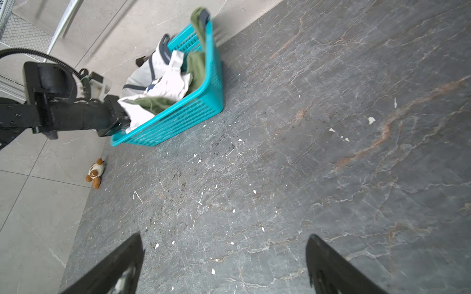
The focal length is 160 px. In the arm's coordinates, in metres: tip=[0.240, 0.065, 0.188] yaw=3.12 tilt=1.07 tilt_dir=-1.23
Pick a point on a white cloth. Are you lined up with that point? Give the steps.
White cloth: at (169, 87)
Going straight down, the gripper lands at: (294, 241)
Offset right in the image: about -0.220 m
Offset up in the image: about 0.322 m
Image right, in the arm's axes = (cos(yaw), sin(yaw)) = (cos(3.12), sin(3.12)) = (-1.000, 0.022)
Image up, in the arm's axes = (-sin(yaw), cos(yaw)) = (-0.022, -1.000)
Move = offset right * image right + offset up * image up = -0.220 * (-1.000, 0.022) + 0.322 * (-0.022, -1.000) = (0.213, -0.327) m
New position = tip + move = (0.240, 0.065) + (0.213, -0.327) = (0.453, -0.262) m
Length of the move = sqrt(0.213^2 + (-0.327)^2) = 0.390 m
Lined up (within 0.02 m)? 0.390 >= 0.02, so no
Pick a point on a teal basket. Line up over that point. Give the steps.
Teal basket: at (203, 103)
Going straight down, the gripper lands at: (294, 241)
Offset right in the image: about -0.128 m
Offset up in the image: about 0.250 m
Image right, in the arm's axes = (cos(yaw), sin(yaw)) = (cos(3.12), sin(3.12)) = (-1.000, 0.022)
Image up, in the arm's axes = (-sin(yaw), cos(yaw)) = (-0.022, -1.000)
Move = offset right * image right + offset up * image up = -0.128 * (-1.000, 0.022) + 0.250 * (-0.022, -1.000) = (0.122, -0.253) m
New position = tip + move = (0.240, 0.065) + (0.122, -0.253) = (0.362, -0.188) m
Length of the move = sqrt(0.122^2 + (-0.253)^2) = 0.281 m
Lined up before moving (within 0.02 m)? 0.281 >= 0.02, so no
